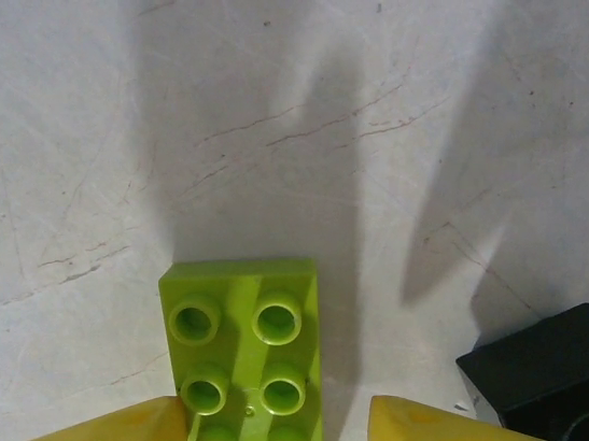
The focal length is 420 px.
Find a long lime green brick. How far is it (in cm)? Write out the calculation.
Position in the image: (241, 322)
Edges: (177, 392), (319, 386)
Apparent size = √((319 - 177)² + (392 - 386)²) = 142 px
Actual size ≈ 2.9 cm
Depth = focal length · actual size / apparent size = 420 · 2.9 / 142 = 8.6 cm
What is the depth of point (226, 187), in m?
0.088
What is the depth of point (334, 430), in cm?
10.7
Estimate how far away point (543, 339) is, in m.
0.090
